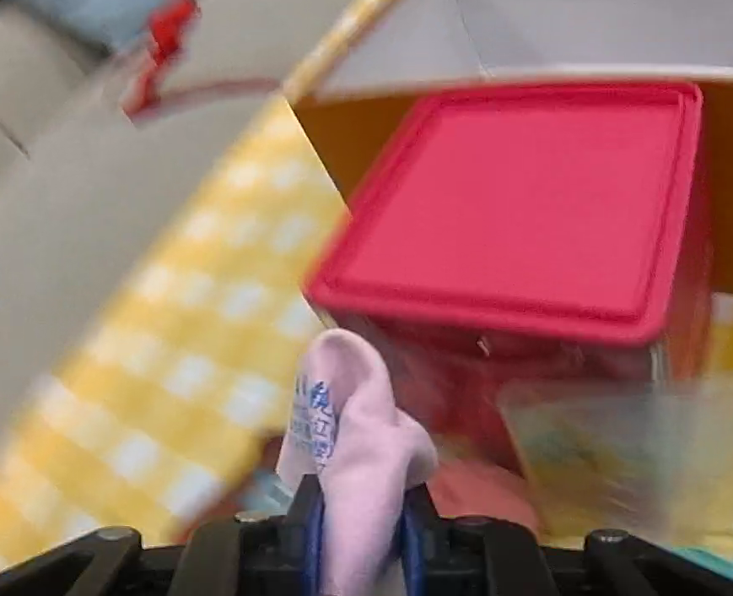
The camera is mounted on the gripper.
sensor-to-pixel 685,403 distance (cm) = 15.8
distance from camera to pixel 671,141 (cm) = 18.6
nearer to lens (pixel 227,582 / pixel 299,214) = pixel 227,582
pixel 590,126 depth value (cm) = 21.2
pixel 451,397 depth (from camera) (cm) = 22.6
